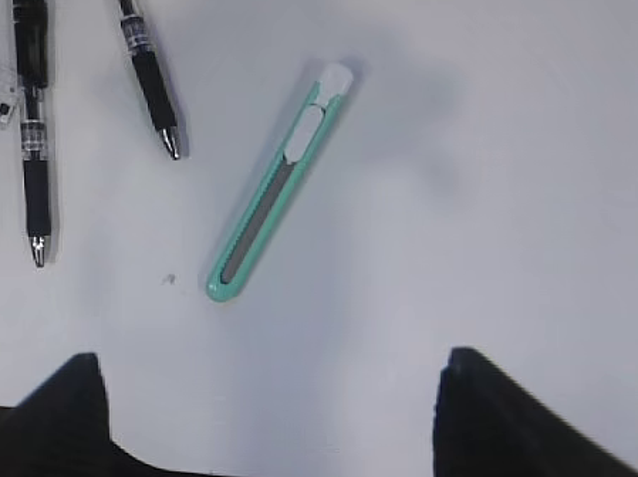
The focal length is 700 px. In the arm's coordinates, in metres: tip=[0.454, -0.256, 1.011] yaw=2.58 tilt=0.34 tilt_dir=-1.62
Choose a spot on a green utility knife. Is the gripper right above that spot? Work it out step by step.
Green utility knife: at (232, 271)
Where the gripper would land: (338, 219)
Error right in the picture ≈ -0.051 m
Error up in the picture ≈ -0.025 m
Picture right, in the arm's axes = (cos(yaw), sin(yaw)) = (cos(2.58), sin(2.58)) = (-0.846, 0.533)
Picture up, in the arm's axes = (-sin(yaw), cos(yaw)) = (-0.533, -0.846)
Move = error right * picture right + error up * picture up = -0.051 * (-0.846, 0.533) + (-0.025) * (-0.533, -0.846) = (0.056, -0.006) m
Goal = tip + move = (0.454, -0.256) + (0.056, -0.006) = (0.510, -0.262) m
Distance to move = sqrt(0.056^2 + (-0.006)^2) = 0.056 m
Lined up (within 0.02 m)? 0.056 >= 0.02, so no
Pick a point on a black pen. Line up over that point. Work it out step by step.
Black pen: at (147, 66)
Where the gripper would land: (338, 219)
Error right in the picture ≈ -0.094 m
Error up in the picture ≈ 0.074 m
Picture right, in the arm's axes = (cos(yaw), sin(yaw)) = (cos(2.58), sin(2.58)) = (-0.846, 0.533)
Picture up, in the arm's axes = (-sin(yaw), cos(yaw)) = (-0.533, -0.846)
Move = error right * picture right + error up * picture up = -0.094 * (-0.846, 0.533) + 0.074 * (-0.533, -0.846) = (0.040, -0.113) m
Goal = tip + move = (0.454, -0.256) + (0.040, -0.113) = (0.494, -0.369) m
Distance to move = sqrt(0.040^2 + (-0.113)^2) = 0.120 m
Lined up already (within 0.02 m)? 0.120 >= 0.02, so no
